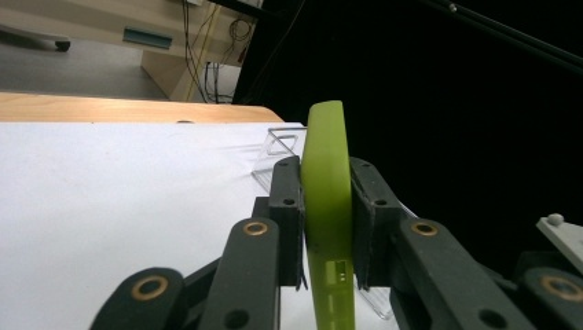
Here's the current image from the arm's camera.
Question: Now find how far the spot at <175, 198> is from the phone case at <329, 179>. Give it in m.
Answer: Approximately 0.274 m

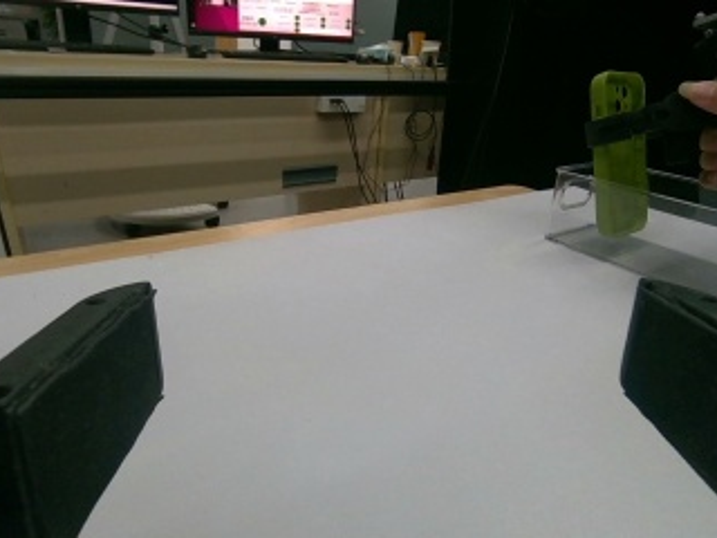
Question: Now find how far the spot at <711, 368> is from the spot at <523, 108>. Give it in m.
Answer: Approximately 1.524 m

